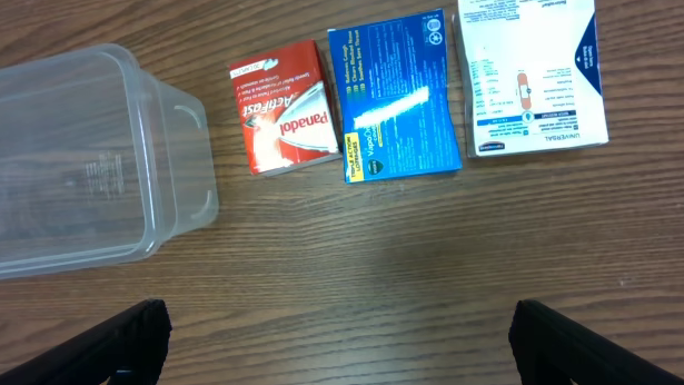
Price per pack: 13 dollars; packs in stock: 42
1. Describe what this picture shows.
A wooden surface seen from above holds a clear plastic container and three small medical packages, with two dark gripper fingers at the bottom edge.
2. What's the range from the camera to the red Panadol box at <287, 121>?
roughly 26.7 cm
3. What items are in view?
Plastic container, red box, blue packet, white box, gripper fingers
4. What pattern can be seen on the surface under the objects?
It has a brown wood grain pattern with darker streaks.
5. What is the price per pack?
The price per pack is 13 dollars.
